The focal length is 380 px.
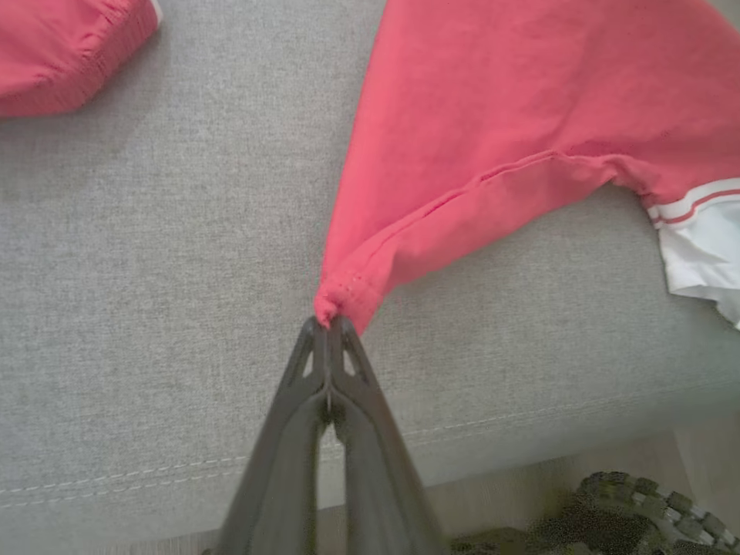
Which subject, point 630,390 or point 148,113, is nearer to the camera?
point 148,113

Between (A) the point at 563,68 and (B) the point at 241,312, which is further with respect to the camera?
(A) the point at 563,68

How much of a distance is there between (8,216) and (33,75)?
0.060 m

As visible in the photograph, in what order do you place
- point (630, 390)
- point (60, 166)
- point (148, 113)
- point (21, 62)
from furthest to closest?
point (630, 390) → point (148, 113) → point (60, 166) → point (21, 62)

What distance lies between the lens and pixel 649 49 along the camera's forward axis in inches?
10.05

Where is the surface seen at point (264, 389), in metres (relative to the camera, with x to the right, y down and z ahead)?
(-0.049, 0.052, 0.168)

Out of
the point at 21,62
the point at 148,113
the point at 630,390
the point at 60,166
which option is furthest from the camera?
the point at 630,390

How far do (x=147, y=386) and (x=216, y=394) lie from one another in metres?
0.030

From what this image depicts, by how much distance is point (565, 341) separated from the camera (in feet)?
0.752

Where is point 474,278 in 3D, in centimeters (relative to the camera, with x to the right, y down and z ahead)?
(5.6, 0.1, 21.3)

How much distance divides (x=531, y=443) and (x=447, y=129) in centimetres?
18.5

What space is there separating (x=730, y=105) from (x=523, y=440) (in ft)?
0.858

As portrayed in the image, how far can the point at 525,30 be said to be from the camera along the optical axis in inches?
9.38

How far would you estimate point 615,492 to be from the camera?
18.17 inches

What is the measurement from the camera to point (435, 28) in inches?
8.60

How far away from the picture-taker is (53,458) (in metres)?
0.137

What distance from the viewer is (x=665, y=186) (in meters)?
0.256

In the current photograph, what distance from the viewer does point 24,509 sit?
132 mm

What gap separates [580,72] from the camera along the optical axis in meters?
0.250

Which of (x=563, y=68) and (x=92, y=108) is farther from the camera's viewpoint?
(x=563, y=68)

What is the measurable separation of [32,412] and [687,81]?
412mm

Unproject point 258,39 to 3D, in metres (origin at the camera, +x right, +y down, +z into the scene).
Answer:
(-0.064, -0.137, 0.214)

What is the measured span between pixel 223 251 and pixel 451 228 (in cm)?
10.7
